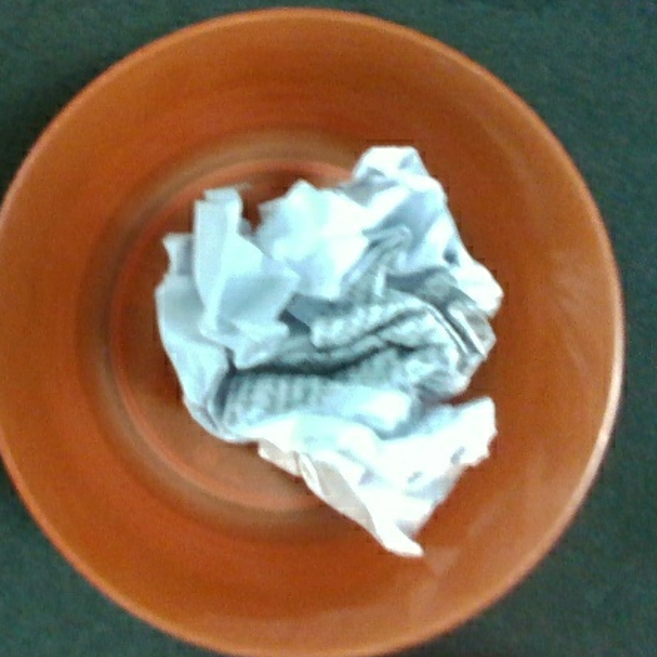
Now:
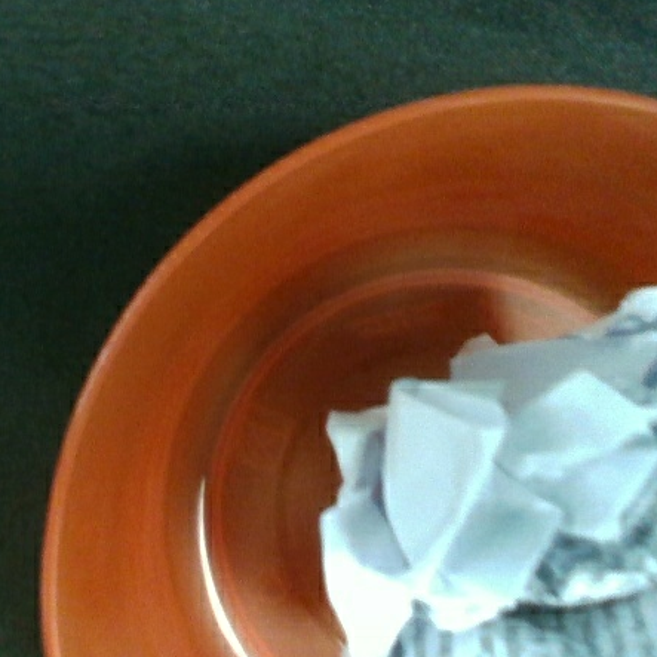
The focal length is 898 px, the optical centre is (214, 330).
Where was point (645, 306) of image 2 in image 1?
[374, 160]
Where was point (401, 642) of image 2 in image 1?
[218, 385]
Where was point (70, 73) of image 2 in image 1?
[3, 20]
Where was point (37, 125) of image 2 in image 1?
out of view
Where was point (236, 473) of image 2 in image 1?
[129, 309]
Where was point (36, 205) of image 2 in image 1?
out of view
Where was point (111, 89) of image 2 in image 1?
[33, 31]
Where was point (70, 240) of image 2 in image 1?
[5, 143]
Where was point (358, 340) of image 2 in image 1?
hidden
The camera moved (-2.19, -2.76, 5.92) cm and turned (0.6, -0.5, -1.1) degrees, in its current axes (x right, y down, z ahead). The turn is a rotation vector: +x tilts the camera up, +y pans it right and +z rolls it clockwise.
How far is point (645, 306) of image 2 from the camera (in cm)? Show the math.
Same point in image 1: (374, 160)
Lens distortion: small
Without the rotation = (374, 160) rotated by (-0.6, 0.5, 1.1) degrees = (385, 173)
Disparity in x = 385 − 645 = -260 px
Pixels from centre = 385 − 214 = 171 px
Depth = (focal length × move right − pixels from centre × move ahead) / disparity = (898 × (-2.19) − 171 × 5.92) / (-260) = (-1966.62 − 1012.32) / (-260) = -2978.94 / (-260) = 11.5 cm
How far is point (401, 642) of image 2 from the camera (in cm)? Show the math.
Same point in image 1: (218, 385)
Lens distortion: small
Without the rotation = (218, 385) rotated by (-0.6, 0.5, 1.1) degrees = (225, 395)
Disparity in y = 395 − 642 = -247 px
Pixels from centre = 395 − 330 = 65 px
Depth = (focal length × move down − pixels from centre × move ahead) / disparity = (898 × (-2.76) − 65 × 5.92) / (-247) = (-2478.48 − 384.8) / (-247) = -2863.28 / (-247) = 11.6 cm
